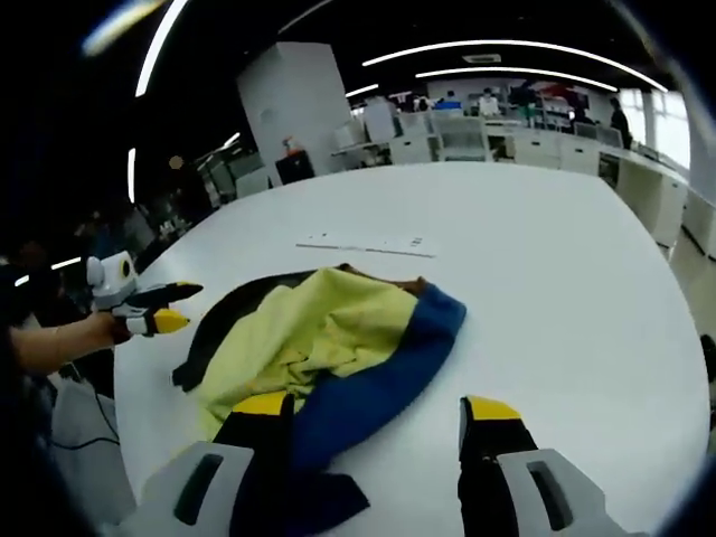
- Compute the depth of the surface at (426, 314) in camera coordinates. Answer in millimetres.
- 206 mm from the camera.
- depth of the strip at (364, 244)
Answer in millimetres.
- 405 mm or so.
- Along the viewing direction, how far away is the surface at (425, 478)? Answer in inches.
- About 4.9 in from the camera.
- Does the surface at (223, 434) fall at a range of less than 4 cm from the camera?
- No.
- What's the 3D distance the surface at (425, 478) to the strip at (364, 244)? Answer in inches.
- Just about 13.9 in.
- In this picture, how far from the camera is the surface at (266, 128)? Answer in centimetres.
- 234.7 cm from the camera.
